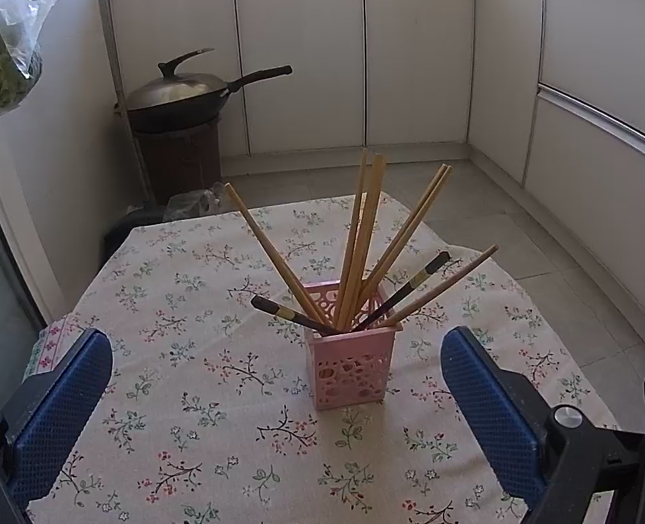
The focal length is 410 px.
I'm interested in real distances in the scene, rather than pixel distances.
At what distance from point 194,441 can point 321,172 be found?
3.855ft

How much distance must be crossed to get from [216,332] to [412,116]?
1.15 metres

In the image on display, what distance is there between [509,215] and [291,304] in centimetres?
93.6

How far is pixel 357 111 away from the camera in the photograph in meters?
1.30

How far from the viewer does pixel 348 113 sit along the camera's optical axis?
1.30 m

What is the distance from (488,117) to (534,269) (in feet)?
1.89

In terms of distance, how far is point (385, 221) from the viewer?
63.3 centimetres

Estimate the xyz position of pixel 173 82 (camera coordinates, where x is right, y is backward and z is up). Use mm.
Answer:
(-382, -933, 464)

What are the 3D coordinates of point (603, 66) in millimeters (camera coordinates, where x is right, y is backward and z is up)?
(645, -670, 405)

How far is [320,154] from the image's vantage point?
1.38m

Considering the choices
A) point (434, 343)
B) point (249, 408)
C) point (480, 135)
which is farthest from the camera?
point (480, 135)

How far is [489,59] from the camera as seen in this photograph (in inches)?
44.67

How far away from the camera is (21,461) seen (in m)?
0.06

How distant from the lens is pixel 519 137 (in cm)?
108.6

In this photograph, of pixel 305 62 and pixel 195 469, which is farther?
pixel 305 62

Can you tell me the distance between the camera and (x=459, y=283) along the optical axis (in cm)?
51.9

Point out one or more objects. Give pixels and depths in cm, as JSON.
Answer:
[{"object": "tabletop", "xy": [213, 482], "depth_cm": 30.6}, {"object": "pink perforated holder", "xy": [350, 370], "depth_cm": 34.7}]

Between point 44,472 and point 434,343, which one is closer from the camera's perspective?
point 44,472
